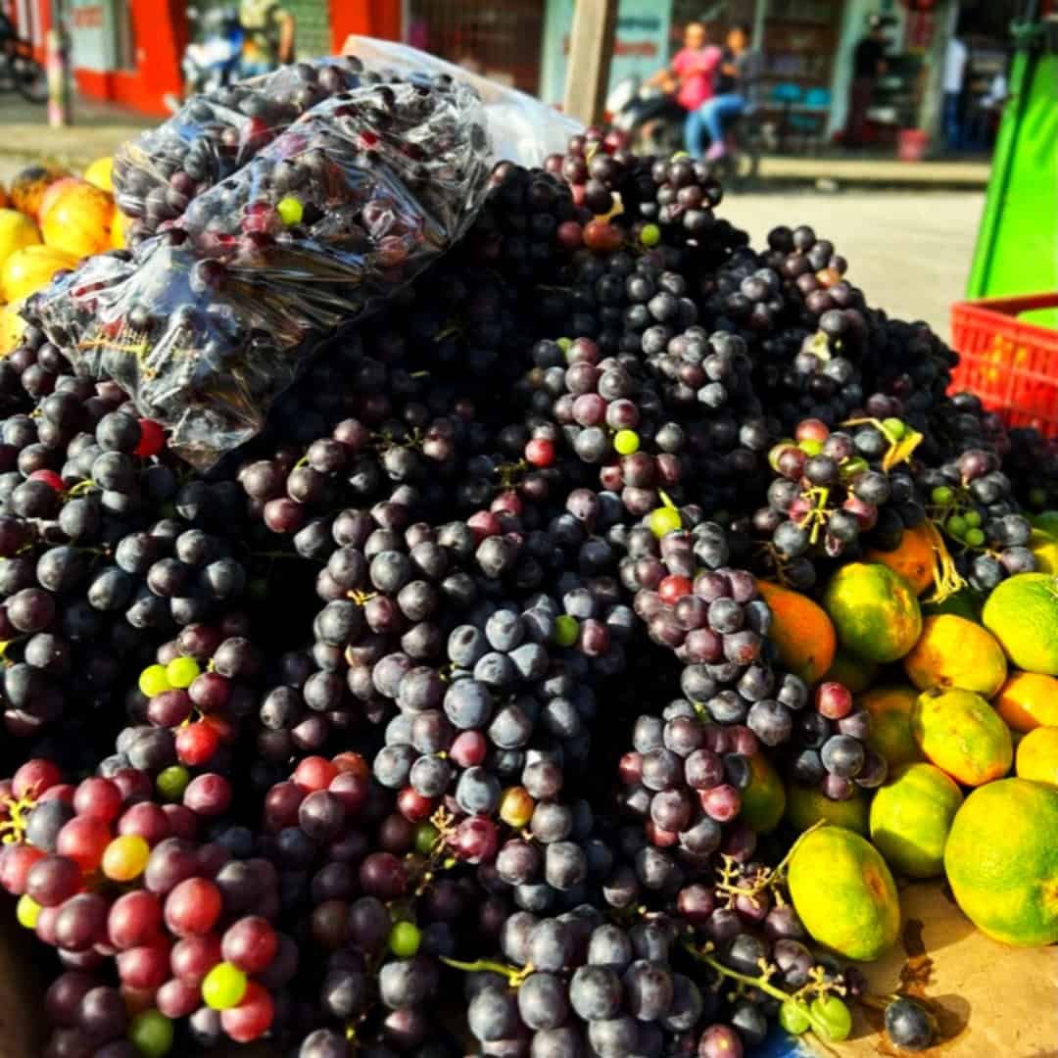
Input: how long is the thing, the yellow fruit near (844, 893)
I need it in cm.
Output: 7.0
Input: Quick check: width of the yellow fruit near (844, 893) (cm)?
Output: 5.0
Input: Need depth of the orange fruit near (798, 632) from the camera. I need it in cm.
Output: 81.2
